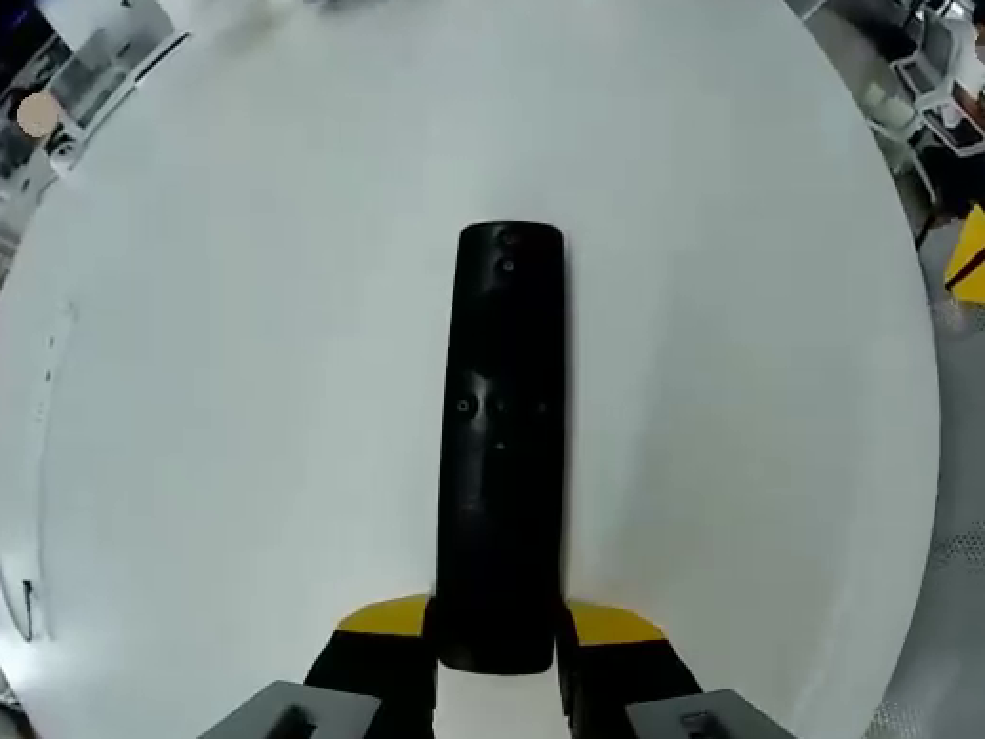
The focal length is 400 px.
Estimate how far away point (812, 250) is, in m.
0.139
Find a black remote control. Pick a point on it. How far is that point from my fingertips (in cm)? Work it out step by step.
Where the fingertips would meet: pixel (499, 555), depth ≈ 12.4 cm
Black remote control: pixel (496, 618), depth ≈ 10.3 cm
Forward = object depth − fingertip depth = 10.3 − 12.4 = -2.1 cm
Right of the fingertips ≈ -0.1 cm
Down from the fingertips ≈ 1.2 cm
Total distance = √(forward² + right² + down²) = √((-2.1)² + (-0.1)² + 1.2²) = 2.4 cm
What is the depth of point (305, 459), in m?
0.134
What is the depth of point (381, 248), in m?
0.148
